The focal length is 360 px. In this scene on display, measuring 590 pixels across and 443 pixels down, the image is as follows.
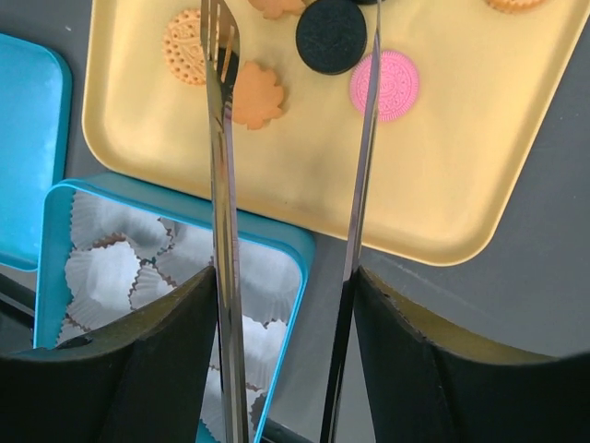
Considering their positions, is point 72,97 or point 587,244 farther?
point 72,97

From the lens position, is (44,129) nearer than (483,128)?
No

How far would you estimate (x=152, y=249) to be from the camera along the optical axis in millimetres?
275

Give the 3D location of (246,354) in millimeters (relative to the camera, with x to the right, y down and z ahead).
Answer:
(-38, 104, 288)

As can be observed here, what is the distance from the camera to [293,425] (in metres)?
0.324

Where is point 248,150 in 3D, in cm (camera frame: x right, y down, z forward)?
(-3.4, -5.4, 26.5)

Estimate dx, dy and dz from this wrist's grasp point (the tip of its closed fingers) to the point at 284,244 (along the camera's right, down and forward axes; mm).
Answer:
(-3, -8, 79)

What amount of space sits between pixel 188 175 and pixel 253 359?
153mm

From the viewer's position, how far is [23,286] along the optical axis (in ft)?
1.088

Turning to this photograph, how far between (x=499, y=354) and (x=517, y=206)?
223mm

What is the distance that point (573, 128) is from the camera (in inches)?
9.14

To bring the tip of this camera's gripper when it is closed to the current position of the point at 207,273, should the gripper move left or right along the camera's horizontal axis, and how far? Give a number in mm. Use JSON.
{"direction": "left", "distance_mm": 28}

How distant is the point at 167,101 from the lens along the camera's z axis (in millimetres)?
266

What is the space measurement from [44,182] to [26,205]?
30mm

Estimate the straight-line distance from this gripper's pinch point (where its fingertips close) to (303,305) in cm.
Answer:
15.1

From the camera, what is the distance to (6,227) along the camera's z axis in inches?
12.35

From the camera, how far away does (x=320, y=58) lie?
23.3 cm

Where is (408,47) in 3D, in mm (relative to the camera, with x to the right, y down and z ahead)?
(74, -115, 234)

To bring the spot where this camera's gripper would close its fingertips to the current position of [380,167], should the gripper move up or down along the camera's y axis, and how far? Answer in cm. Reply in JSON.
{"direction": "up", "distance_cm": 6.0}

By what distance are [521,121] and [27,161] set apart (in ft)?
1.228

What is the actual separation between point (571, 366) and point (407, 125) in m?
0.228

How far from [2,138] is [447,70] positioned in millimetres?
346

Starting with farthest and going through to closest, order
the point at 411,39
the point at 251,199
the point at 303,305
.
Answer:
the point at 303,305, the point at 251,199, the point at 411,39

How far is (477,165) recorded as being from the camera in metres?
0.245

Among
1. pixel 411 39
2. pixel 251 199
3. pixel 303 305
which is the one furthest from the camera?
pixel 303 305

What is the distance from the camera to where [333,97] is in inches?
9.77

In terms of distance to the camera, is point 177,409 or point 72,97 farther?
point 72,97
